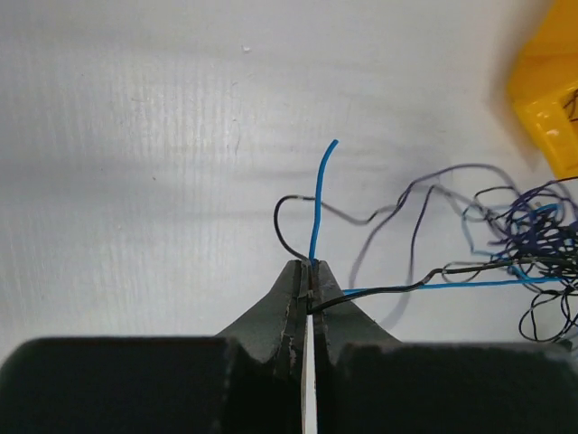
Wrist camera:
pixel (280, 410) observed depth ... 2.1 inches
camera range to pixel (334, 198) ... 10.0 inches
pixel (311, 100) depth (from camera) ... 9.0 inches
